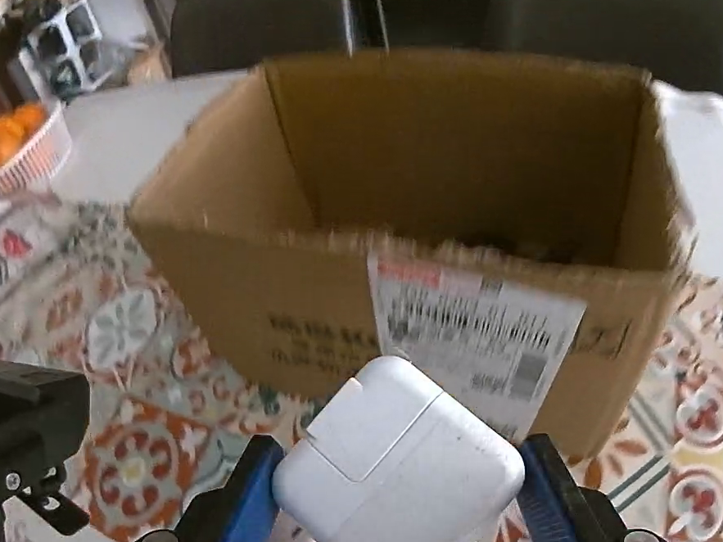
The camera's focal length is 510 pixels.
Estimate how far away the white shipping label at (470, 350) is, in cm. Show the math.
Actual size ≈ 7.5 cm
Endpoints: (377, 328), (556, 372)
Apparent size = √((556 - 377)² + (372 - 328)²) = 184 px
Distance from the camera = focal length × actual size / apparent size = 510 × 7.5 / 184 = 20.8 cm
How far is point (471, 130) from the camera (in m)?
0.282
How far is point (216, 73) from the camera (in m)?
0.731
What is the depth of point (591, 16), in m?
0.597
